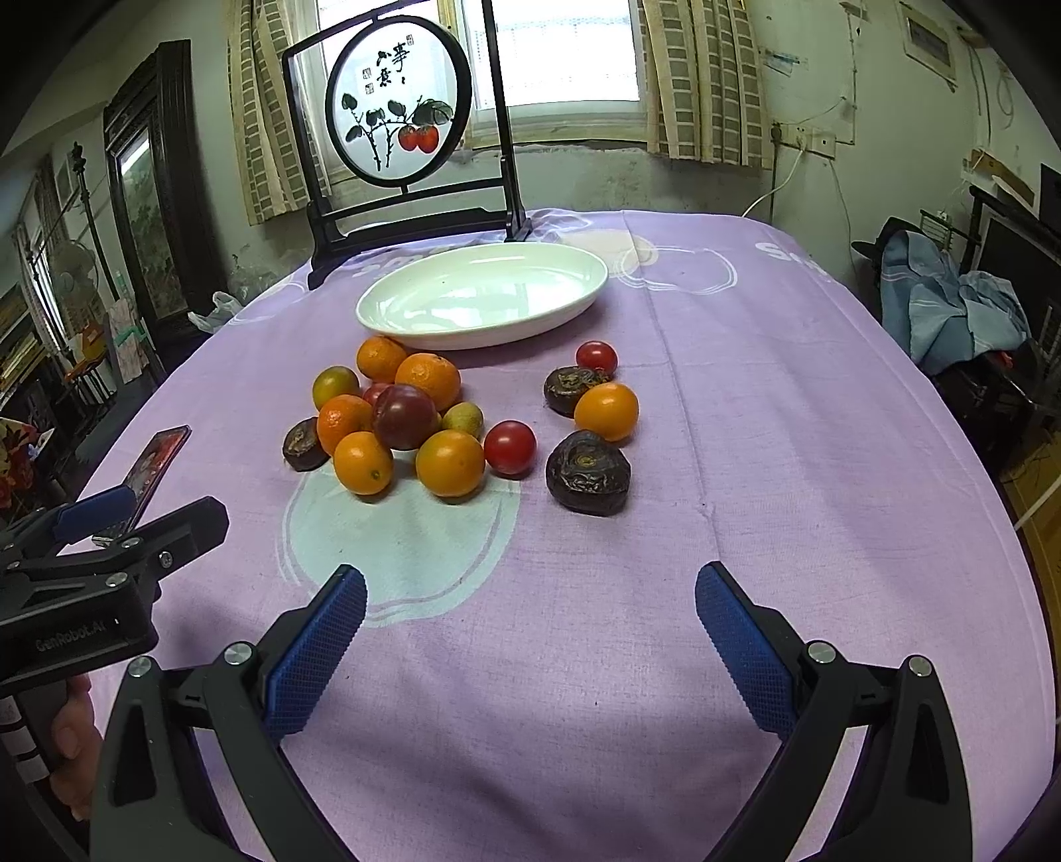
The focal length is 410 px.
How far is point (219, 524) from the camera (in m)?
0.117
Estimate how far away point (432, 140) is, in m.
0.438
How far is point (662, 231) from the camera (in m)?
0.513
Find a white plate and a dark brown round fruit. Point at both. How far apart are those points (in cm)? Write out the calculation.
White plate: at (506, 292), depth ≈ 41.4 cm
Dark brown round fruit: at (406, 417), depth ≈ 21.3 cm
Offset in the image plane ≈ 15.7 cm
Depth offset = 41.4 - 21.3 = 20.1 cm
Total distance = √(offset in the image plane² + depth offset²) = √(15.7² + 20.1²) = 25.5 cm
